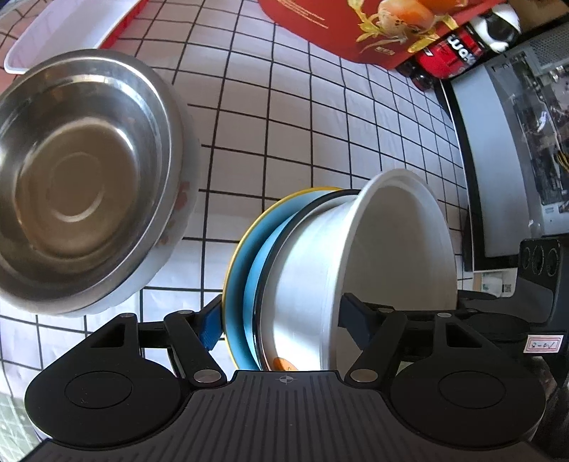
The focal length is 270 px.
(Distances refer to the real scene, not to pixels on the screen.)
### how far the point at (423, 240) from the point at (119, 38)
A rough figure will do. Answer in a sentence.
Taking depth into account, the point at (423, 240) and the point at (119, 38) are 34 centimeters apart.

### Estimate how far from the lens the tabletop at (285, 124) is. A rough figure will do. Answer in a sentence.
Judging by eye, the tabletop at (285, 124) is 25 centimeters from the camera.

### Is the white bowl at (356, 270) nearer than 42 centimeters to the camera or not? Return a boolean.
True

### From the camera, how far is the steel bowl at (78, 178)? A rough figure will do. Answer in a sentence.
From where the picture was taken, the steel bowl at (78, 178) is about 16 centimeters away.

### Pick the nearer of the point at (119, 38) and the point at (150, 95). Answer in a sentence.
When the point at (119, 38) and the point at (150, 95) are compared by distance to the camera, the closer is the point at (150, 95).

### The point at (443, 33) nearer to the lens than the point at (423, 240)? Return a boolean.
False

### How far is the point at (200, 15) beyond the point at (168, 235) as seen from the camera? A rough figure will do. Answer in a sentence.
From the camera, the point at (200, 15) is more distant than the point at (168, 235) by 7 centimeters.

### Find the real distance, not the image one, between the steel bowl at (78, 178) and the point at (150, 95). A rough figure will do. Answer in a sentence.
As the crow flies, the steel bowl at (78, 178) to the point at (150, 95) is 9 centimeters.

